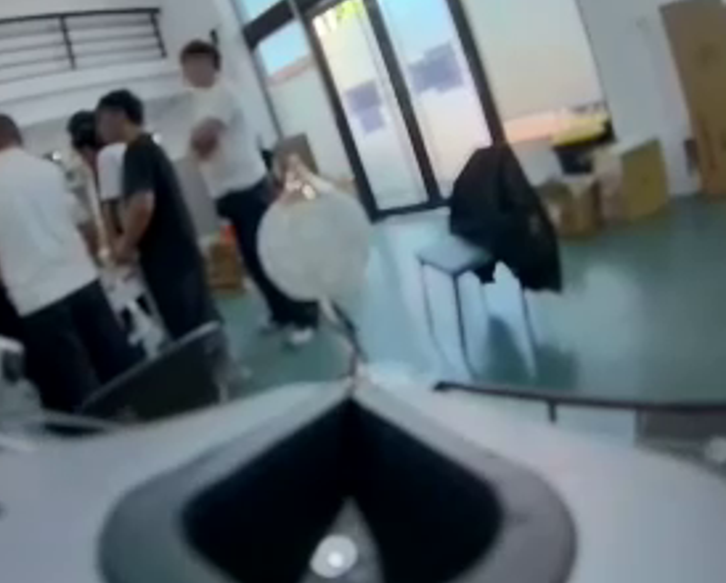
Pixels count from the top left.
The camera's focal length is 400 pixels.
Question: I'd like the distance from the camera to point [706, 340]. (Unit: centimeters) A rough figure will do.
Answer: 123

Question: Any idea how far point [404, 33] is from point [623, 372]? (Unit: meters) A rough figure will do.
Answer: 3.13

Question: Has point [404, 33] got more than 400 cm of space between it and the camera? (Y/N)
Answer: N

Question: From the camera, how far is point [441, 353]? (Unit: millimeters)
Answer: 1821

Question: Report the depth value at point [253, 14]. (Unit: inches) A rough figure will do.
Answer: 145

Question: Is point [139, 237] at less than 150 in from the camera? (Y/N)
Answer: Y

